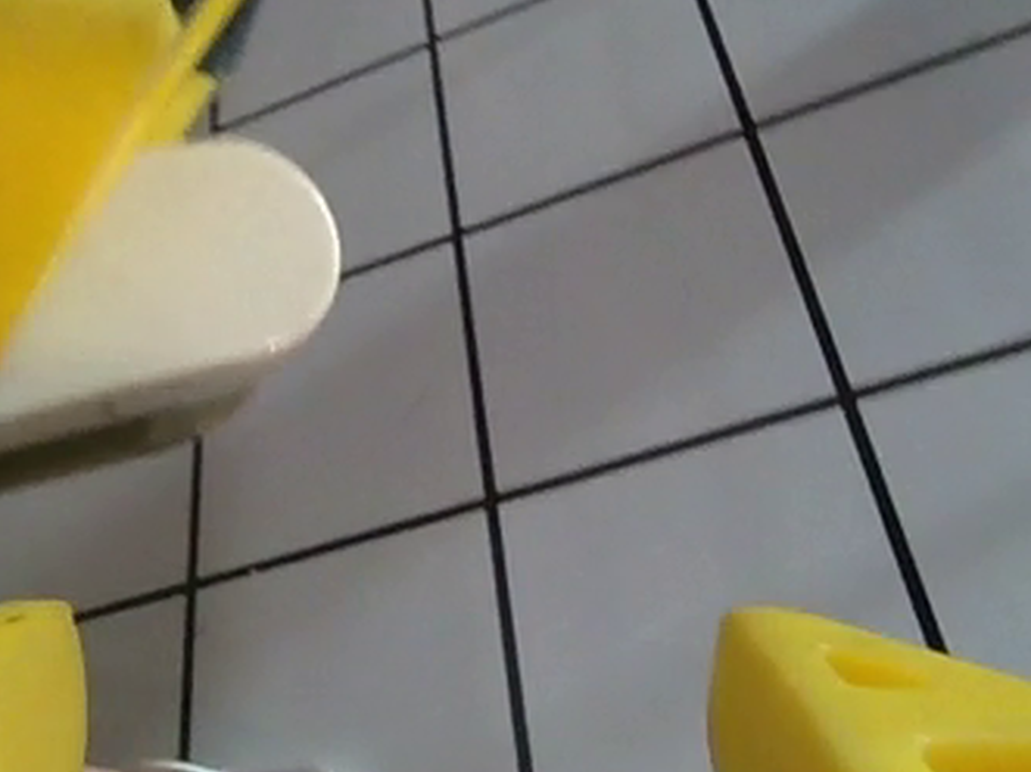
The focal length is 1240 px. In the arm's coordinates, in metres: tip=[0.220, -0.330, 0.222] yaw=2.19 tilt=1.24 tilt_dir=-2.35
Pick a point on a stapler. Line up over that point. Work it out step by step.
Stapler: pixel (182, 263)
Going straight down, the gripper lands: below the picture
Error right in the picture ≈ -0.015 m
Error up in the picture ≈ 0.035 m
Picture right, in the arm's axes = (cos(yaw), sin(yaw)) = (cos(2.19), sin(2.19)) = (-0.580, 0.814)
Picture up, in the arm's axes = (-sin(yaw), cos(yaw)) = (-0.814, -0.580)
Move = error right × picture right + error up × picture up = -0.015 × (-0.580, 0.814) + 0.035 × (-0.814, -0.580) = (-0.020, -0.033) m
Goal = tip + move = (0.220, -0.330) + (-0.020, -0.033) = (0.200, -0.363) m
Distance to move = √((-0.020)² + (-0.033)²) = 0.039 m
Lined up before moving (within 0.02 m)? 0.039 ≥ 0.02, so no
